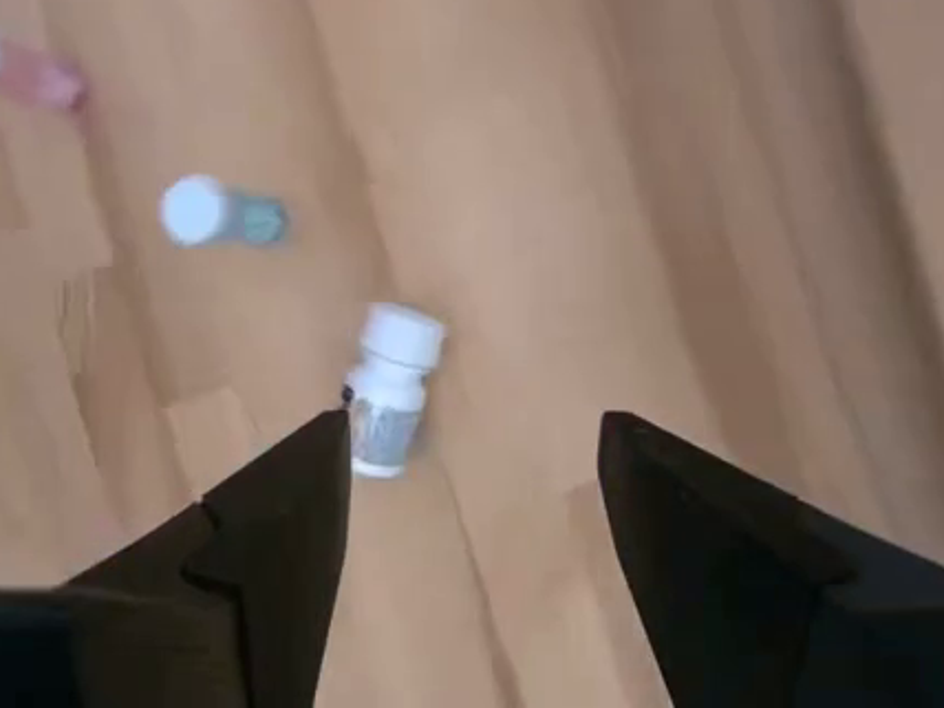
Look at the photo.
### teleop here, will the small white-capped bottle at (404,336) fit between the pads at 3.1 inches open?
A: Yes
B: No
A

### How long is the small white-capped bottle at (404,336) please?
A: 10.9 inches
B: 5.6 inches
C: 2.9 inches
C

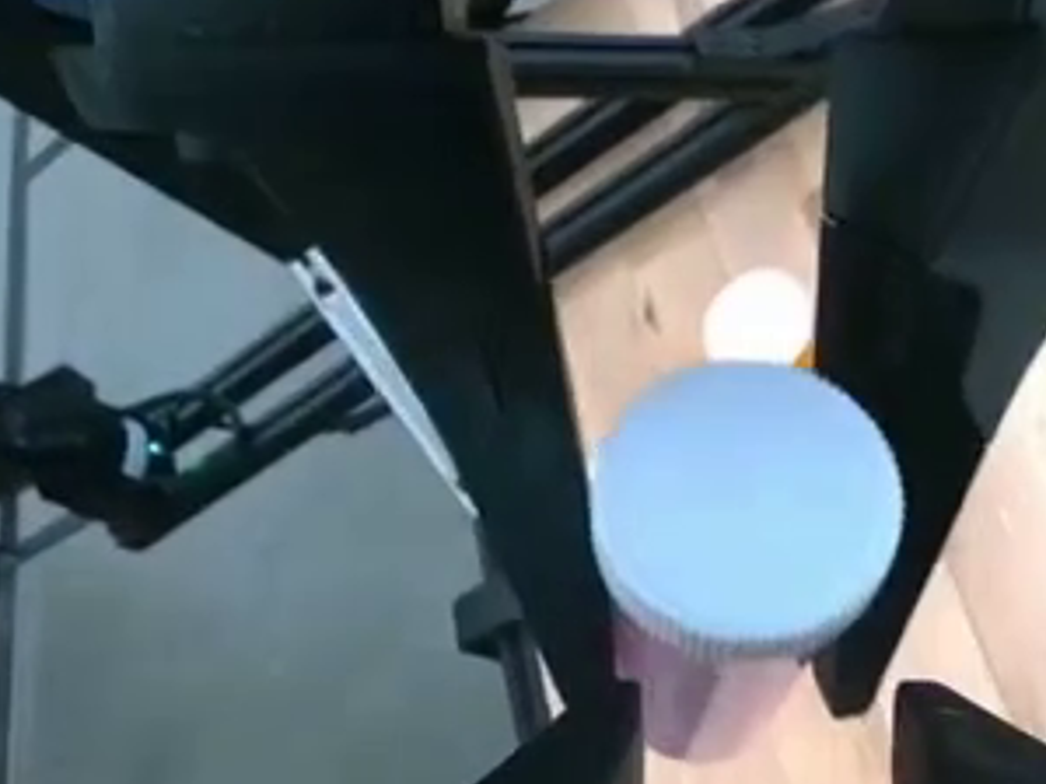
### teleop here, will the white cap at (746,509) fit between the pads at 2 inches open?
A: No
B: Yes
B

